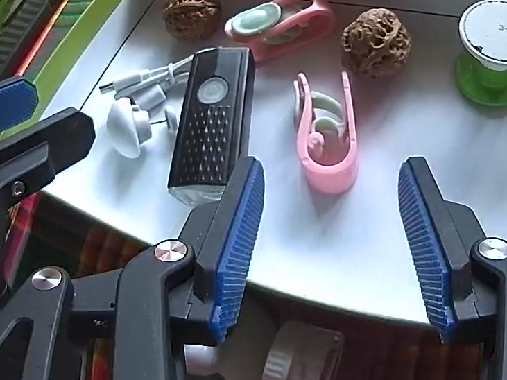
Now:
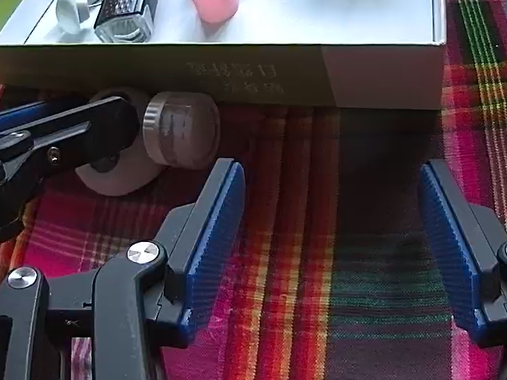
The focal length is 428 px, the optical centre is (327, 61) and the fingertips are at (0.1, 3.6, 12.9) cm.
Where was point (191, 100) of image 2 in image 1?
[322, 350]
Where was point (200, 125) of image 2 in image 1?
[329, 378]
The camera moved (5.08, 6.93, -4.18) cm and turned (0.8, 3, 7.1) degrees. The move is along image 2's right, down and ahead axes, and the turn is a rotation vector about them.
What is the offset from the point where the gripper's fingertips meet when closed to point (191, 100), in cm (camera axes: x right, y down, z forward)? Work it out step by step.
Match in image 1: (322, 350)
Lens distortion: too large to triangulate
Depth: about 13.9 cm
Right of the camera: about -4.6 cm
Down from the camera: about 1.3 cm
Offset = (right, down, depth) - fingertips = (-4.6, 1.3, 13.9) - (0.1, 3.6, 12.9) = (-4.7, -2.3, 1.0) cm
Between the fingers? no
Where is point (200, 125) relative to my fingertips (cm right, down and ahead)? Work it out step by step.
Match in image 1: (329, 378)
Lens distortion: too large to triangulate
Depth: about 13.9 cm
Right of the camera: about -4.3 cm
Down from the camera: about 2.1 cm
Offset = (right, down, depth) - fingertips = (-4.3, 2.1, 13.9) - (0.1, 3.6, 12.9) = (-4.4, -1.5, 1.0) cm
Between the fingers? maybe
